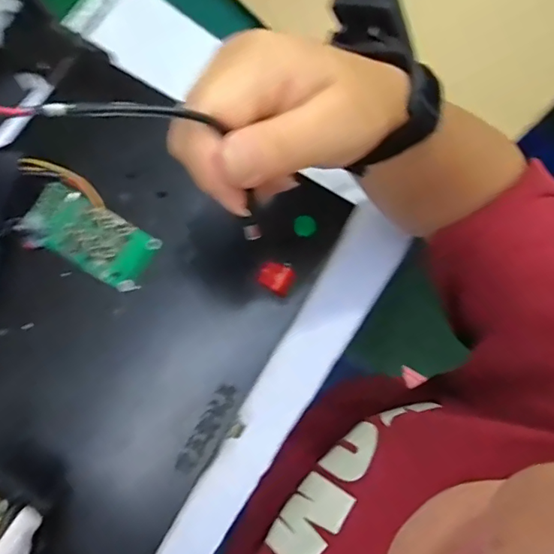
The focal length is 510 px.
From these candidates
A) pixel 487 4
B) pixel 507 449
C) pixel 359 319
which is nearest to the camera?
pixel 507 449

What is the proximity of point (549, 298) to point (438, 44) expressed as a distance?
682 mm

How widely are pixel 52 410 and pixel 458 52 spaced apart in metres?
0.77

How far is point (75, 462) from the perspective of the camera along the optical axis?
331mm

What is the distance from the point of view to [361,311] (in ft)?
1.28

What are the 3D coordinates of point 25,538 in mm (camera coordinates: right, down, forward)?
(-130, 135, 264)

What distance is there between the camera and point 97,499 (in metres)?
0.33

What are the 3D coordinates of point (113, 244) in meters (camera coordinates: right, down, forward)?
(-0.105, -0.021, 0.329)

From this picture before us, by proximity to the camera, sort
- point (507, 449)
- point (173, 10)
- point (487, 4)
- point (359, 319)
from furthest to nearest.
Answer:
1. point (487, 4)
2. point (173, 10)
3. point (359, 319)
4. point (507, 449)

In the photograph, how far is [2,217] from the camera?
31.8cm

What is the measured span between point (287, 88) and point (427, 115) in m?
0.10

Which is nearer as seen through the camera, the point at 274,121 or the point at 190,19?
the point at 274,121

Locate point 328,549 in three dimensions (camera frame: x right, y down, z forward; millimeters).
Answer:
(31, 163, 308)

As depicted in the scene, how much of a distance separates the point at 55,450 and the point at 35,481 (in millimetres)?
20

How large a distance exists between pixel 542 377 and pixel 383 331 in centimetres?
61.1

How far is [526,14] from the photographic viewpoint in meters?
0.67

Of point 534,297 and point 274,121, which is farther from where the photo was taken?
point 534,297

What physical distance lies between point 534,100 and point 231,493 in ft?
2.35

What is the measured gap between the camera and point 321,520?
0.33 meters

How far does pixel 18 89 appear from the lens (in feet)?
1.33

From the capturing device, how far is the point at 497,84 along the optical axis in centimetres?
79.3

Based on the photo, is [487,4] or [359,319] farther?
[487,4]

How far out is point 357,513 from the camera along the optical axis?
0.31m
